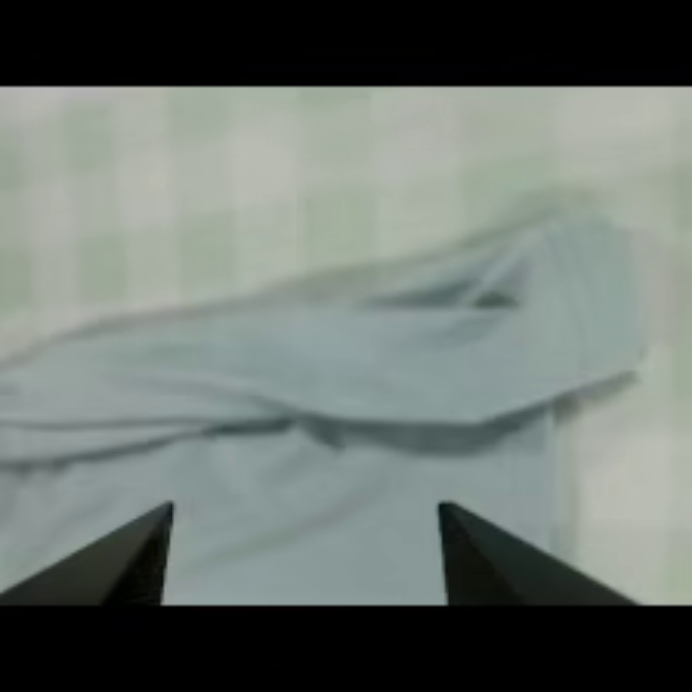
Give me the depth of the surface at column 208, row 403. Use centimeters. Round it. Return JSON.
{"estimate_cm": 38}

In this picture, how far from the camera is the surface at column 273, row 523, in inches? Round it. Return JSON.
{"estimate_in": 15}

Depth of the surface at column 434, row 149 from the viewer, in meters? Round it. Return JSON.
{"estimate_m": 0.31}

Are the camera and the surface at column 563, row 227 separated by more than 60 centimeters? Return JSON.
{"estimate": false}

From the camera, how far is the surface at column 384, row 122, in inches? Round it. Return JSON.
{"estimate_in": 13}

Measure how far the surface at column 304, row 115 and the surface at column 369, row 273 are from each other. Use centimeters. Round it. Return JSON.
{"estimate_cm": 8}

